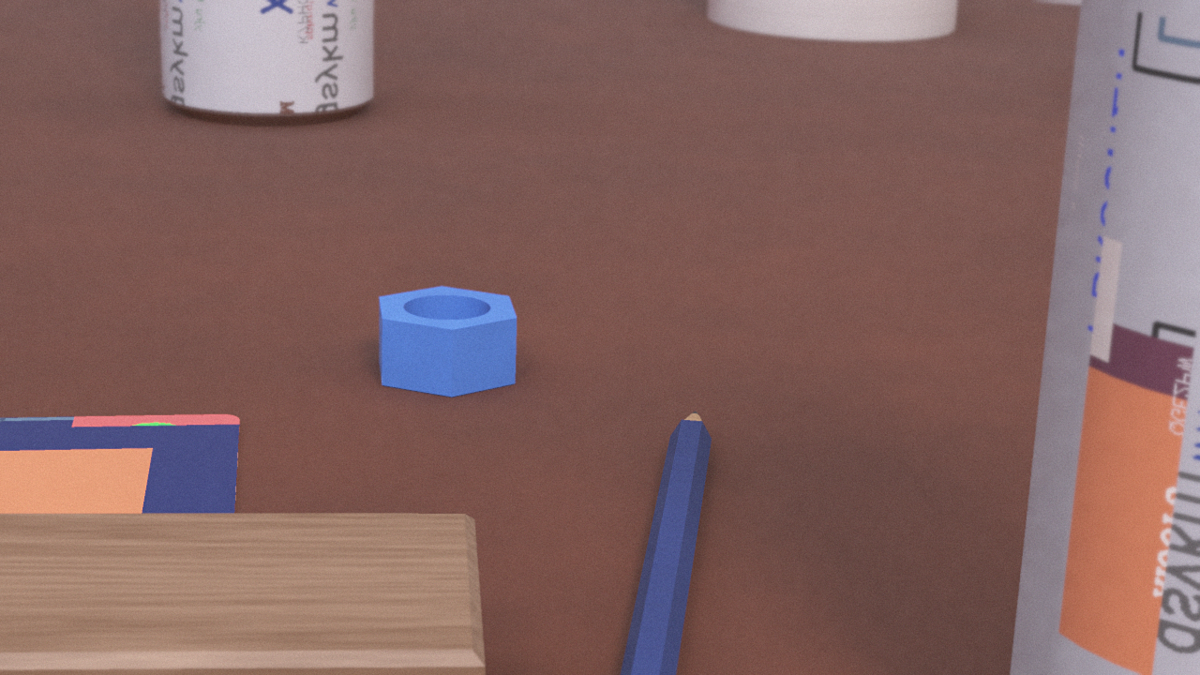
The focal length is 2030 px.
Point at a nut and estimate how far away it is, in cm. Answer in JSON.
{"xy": [446, 341], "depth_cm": 38.0}
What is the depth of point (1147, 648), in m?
0.216
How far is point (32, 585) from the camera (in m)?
0.244
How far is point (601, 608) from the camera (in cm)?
29.6
